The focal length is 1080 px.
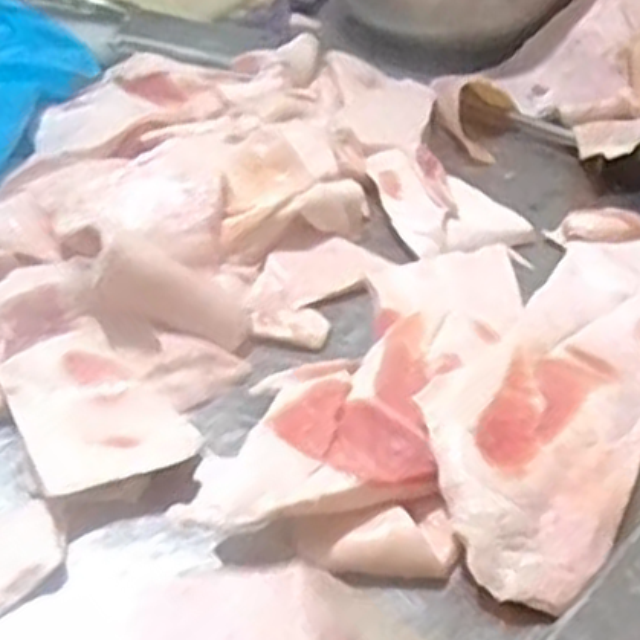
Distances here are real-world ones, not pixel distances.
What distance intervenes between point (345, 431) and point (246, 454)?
64 millimetres

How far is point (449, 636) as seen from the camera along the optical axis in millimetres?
606

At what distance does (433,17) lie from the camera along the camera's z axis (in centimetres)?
111.9

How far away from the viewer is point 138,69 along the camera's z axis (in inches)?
42.03

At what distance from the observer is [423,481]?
0.653 meters

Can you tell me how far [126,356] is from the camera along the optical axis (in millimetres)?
749

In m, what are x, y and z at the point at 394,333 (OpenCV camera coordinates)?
(0.052, 0.010, 0.745)

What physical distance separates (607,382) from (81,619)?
370 millimetres

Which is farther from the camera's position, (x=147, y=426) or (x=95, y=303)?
(x=95, y=303)

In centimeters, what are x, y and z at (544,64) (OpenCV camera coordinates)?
(22.9, -26.0, 109.9)

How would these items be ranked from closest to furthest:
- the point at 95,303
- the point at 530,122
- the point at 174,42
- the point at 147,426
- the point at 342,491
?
the point at 342,491, the point at 147,426, the point at 95,303, the point at 530,122, the point at 174,42

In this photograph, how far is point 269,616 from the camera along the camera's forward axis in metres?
0.569

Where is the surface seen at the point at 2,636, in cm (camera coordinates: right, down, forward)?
(-18.2, 18.1, 61.5)

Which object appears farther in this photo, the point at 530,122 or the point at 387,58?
the point at 387,58

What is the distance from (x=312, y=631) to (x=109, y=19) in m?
0.788

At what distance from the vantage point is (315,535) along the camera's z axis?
0.630 metres

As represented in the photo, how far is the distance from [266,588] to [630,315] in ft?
1.185

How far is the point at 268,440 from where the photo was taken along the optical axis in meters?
0.643

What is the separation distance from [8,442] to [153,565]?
0.459ft

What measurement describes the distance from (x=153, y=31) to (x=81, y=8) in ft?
0.277

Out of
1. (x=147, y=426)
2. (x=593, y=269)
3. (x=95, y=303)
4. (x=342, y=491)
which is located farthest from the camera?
(x=593, y=269)

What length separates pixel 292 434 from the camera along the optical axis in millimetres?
646
